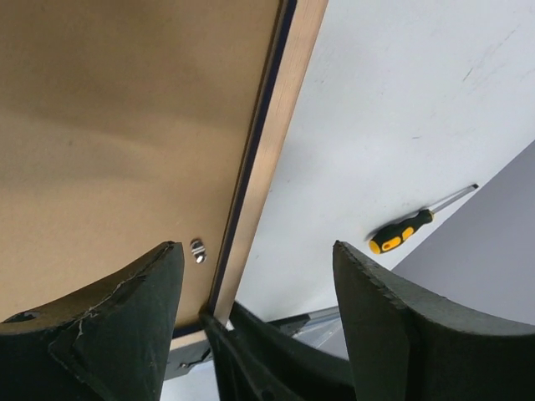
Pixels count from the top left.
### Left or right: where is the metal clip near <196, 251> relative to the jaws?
The answer is left.

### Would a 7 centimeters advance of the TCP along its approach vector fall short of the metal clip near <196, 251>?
No

